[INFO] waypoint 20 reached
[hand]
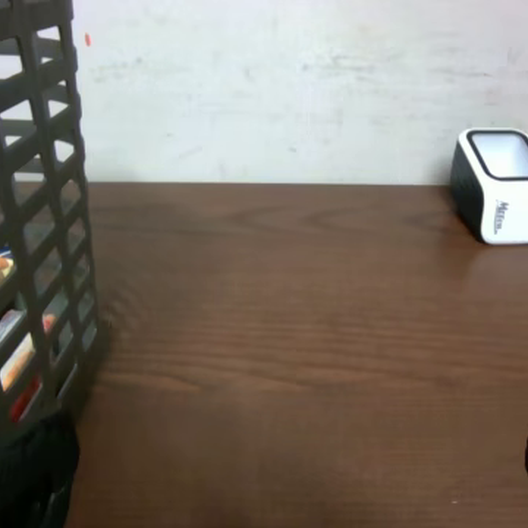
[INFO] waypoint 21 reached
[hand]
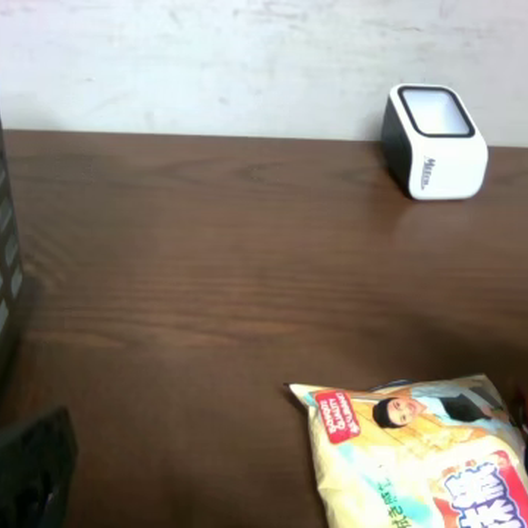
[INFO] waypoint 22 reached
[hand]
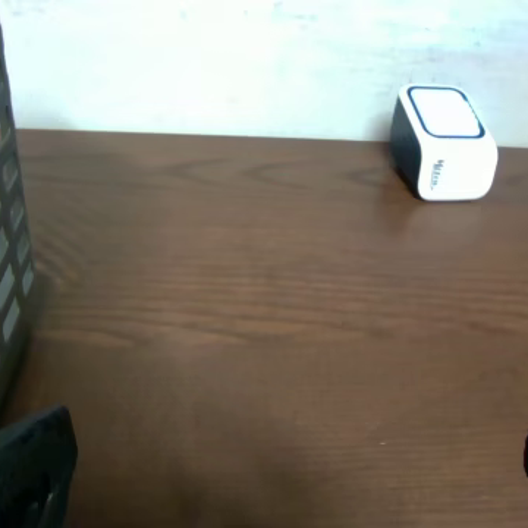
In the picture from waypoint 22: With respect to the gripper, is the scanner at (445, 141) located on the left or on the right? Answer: right
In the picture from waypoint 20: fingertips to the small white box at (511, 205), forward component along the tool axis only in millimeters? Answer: approximately 374 millimeters
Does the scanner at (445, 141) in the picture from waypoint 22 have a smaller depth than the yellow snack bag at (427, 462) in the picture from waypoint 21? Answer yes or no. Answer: no
